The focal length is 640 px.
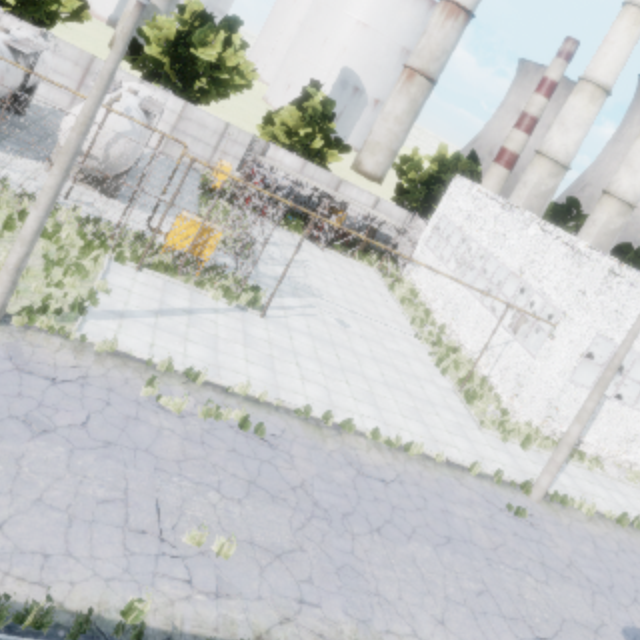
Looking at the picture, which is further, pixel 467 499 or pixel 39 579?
pixel 467 499

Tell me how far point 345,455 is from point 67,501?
26.0ft

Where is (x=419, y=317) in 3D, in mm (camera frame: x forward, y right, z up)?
(34222, 5429, 338)

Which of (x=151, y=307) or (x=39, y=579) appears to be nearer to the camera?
(x=39, y=579)

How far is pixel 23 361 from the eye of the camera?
16.3 meters

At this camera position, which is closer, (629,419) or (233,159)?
(629,419)

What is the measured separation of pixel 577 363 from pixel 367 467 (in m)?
12.9

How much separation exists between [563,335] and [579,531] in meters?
8.25

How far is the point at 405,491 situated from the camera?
1912 cm

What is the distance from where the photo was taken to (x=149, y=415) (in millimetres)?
16712

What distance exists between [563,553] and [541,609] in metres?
3.55

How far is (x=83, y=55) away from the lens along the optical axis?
128 feet

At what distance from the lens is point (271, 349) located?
23.3 m

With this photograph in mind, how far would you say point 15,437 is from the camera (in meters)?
14.1

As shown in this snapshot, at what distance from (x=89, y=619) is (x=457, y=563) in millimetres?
9388

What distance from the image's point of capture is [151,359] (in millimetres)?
18554

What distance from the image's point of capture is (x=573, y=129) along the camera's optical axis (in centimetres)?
4249

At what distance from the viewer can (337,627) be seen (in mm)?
13505

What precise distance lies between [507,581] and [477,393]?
11.6m

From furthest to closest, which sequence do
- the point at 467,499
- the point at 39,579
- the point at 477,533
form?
1. the point at 467,499
2. the point at 477,533
3. the point at 39,579

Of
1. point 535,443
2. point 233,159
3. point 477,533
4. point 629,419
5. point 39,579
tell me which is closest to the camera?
point 39,579

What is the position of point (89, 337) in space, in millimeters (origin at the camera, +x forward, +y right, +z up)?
(18225, -5949, -244)

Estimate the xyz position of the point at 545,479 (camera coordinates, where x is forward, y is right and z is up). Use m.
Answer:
(22.17, 7.73, -5.22)
